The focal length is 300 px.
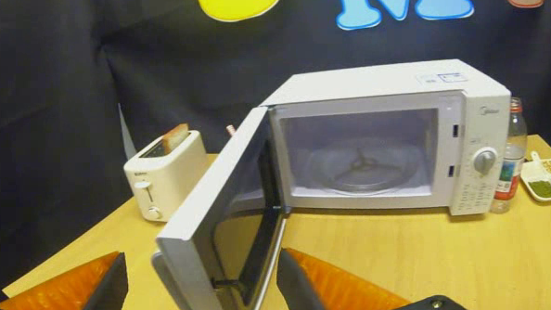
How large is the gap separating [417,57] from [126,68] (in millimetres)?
935

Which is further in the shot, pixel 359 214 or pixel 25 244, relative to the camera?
pixel 25 244

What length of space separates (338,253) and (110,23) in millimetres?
1081

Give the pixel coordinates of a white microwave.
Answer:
[416,135]

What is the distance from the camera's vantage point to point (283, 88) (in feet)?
1.986

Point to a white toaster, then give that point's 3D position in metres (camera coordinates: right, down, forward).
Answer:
(164, 172), at (-0.213, 0.040, 0.562)

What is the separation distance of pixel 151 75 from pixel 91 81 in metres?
0.225

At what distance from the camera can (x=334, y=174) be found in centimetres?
59.8

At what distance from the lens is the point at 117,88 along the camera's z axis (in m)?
0.997

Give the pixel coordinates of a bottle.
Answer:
[513, 153]

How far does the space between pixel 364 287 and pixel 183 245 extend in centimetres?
13.4

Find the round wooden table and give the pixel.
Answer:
[463, 264]

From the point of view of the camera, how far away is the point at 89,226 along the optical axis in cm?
90.6

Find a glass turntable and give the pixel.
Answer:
[365, 172]

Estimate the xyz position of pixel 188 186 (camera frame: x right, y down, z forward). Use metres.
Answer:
(-0.184, 0.079, 0.634)

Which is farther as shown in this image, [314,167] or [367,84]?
[314,167]

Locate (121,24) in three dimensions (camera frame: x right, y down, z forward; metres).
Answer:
(-0.516, -0.529, 0.874)

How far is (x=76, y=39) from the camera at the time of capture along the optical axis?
809mm

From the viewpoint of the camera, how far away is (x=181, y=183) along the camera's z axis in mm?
603

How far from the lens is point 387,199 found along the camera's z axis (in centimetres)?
51.8

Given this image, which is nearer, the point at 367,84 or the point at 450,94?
the point at 450,94

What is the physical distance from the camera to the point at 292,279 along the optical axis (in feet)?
0.422
